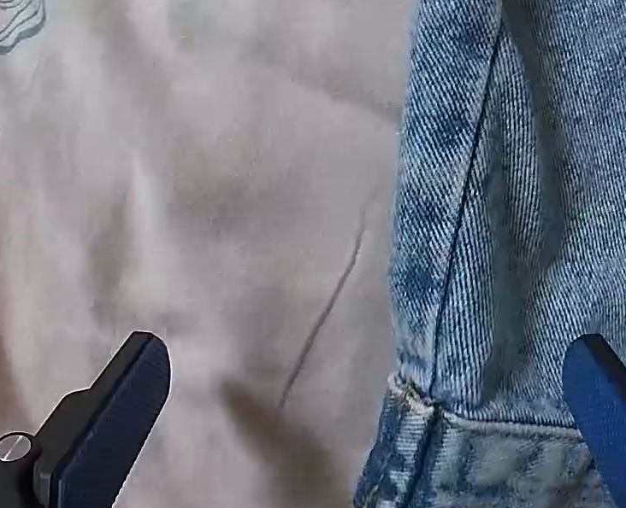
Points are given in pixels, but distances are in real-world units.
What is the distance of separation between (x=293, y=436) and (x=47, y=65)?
124mm

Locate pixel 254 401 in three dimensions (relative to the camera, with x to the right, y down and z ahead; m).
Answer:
(-0.015, 0.038, 0.131)

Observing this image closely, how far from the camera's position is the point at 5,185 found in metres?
0.136

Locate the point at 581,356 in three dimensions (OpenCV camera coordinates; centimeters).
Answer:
(5.5, 2.3, 9.9)

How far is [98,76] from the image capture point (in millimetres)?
132

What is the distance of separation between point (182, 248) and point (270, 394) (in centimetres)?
4.2

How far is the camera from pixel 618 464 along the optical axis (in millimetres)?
77

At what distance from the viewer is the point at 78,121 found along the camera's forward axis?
0.132 meters

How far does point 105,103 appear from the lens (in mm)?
131

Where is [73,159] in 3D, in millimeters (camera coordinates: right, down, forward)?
(-66, -24, 132)

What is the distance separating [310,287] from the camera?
12.8 cm

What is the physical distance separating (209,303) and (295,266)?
24mm

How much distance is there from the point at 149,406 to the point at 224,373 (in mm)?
32

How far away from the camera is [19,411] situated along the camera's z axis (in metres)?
0.138

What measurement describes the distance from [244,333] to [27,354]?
0.224 feet

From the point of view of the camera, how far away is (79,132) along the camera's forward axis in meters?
0.132

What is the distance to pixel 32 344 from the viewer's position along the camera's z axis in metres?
0.137

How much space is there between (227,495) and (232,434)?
0.065 ft
